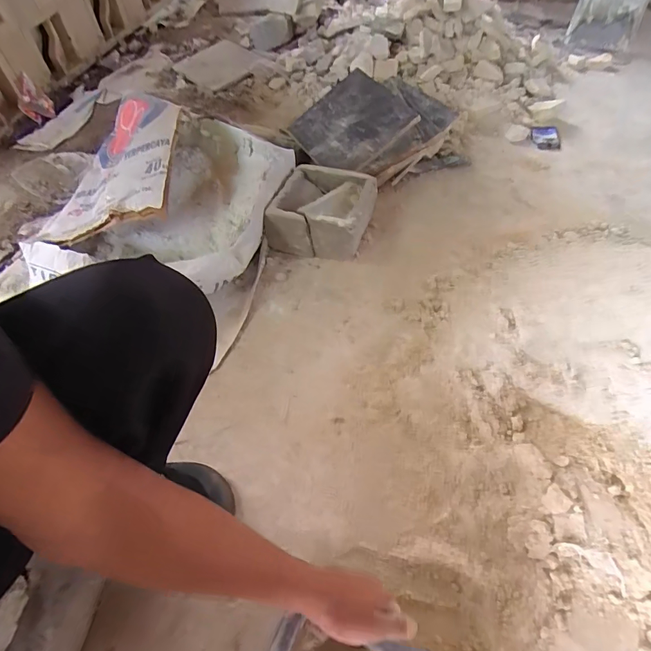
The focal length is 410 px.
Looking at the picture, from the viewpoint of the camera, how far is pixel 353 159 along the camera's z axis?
0.930m

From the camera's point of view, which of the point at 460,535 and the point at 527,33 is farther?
the point at 527,33

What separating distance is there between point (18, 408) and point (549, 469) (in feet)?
2.070

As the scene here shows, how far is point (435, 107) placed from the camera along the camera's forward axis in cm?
101.5

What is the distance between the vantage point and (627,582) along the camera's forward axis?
532 mm

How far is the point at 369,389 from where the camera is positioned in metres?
0.708

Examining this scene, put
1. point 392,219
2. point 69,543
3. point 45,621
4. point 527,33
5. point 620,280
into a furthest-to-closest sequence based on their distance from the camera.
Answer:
point 527,33
point 392,219
point 620,280
point 45,621
point 69,543

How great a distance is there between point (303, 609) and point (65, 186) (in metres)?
1.054

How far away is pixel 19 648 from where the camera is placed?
450 millimetres

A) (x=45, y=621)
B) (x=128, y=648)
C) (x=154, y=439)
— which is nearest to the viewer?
(x=154, y=439)

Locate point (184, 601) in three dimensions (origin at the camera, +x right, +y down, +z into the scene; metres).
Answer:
(-0.188, 0.366, 0.541)

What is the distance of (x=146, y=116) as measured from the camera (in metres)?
0.834

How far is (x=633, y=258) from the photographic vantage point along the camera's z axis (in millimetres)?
741

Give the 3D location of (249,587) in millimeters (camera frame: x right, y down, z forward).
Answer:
(-65, 225, 349)

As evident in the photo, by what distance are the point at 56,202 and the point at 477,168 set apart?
1069 mm

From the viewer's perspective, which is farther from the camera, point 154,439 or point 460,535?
point 460,535

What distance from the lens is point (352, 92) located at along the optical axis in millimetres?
949

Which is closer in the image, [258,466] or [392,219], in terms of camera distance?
[258,466]

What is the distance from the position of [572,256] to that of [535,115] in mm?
620

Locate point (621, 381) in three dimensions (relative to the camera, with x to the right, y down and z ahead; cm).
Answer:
(42.4, 8.0, 58.4)

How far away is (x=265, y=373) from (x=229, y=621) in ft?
1.182

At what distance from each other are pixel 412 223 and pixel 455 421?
0.471 metres

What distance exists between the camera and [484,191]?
40.62 inches
